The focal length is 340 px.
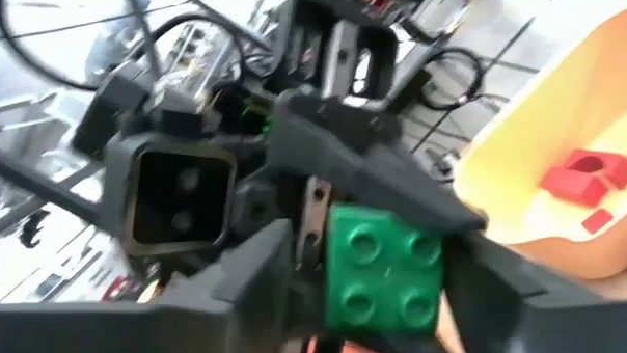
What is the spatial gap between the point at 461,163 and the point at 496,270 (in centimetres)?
42.5

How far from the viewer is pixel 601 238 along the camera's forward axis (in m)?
0.291

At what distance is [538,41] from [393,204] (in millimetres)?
2764

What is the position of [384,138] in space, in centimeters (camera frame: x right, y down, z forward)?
(3.1, -1.7, 14.7)

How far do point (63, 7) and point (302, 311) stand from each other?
389.1 centimetres

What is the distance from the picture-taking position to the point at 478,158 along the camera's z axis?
0.448m

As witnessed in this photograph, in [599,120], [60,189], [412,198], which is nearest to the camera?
[412,198]

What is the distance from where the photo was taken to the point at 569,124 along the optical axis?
42.2cm

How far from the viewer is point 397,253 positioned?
3.66 inches

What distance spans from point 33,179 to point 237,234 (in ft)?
1.947

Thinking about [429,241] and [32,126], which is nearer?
[429,241]

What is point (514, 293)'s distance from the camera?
0.205 feet

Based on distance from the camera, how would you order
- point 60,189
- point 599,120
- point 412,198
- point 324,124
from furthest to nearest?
1. point 60,189
2. point 599,120
3. point 324,124
4. point 412,198

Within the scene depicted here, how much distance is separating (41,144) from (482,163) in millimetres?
4261

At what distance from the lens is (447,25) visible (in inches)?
147.76

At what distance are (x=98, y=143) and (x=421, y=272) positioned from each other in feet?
0.610

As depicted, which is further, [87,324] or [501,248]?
[501,248]

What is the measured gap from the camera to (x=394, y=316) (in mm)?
94

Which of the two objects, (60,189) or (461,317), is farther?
(60,189)

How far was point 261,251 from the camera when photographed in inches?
3.22

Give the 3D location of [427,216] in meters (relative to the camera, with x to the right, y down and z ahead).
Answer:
(0.030, 0.011, 0.088)

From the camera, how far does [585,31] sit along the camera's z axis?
0.386 m

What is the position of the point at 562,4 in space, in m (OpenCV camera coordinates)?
(1.705, -1.178, 2.228)
